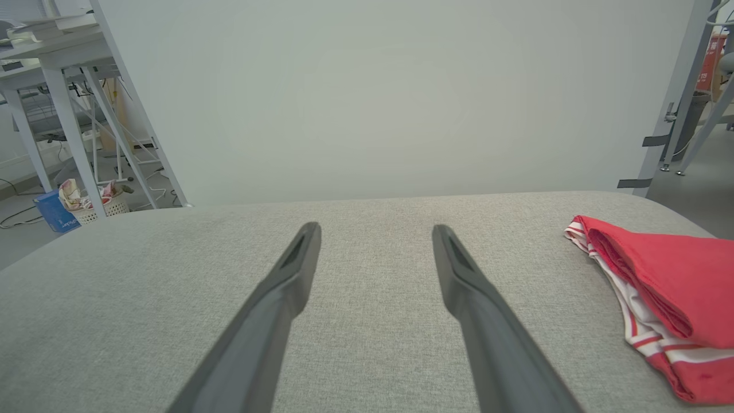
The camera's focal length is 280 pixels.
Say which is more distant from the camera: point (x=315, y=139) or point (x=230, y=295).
point (x=315, y=139)
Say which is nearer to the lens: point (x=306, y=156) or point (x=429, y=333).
point (x=429, y=333)
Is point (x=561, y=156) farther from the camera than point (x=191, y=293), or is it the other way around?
point (x=561, y=156)
